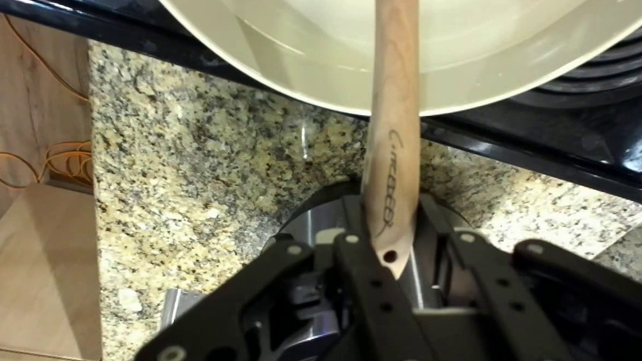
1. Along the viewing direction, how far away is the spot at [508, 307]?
around 3.5 inches
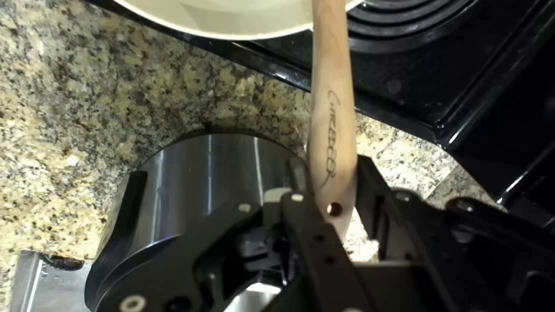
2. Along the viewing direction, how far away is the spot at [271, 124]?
around 17.5 inches
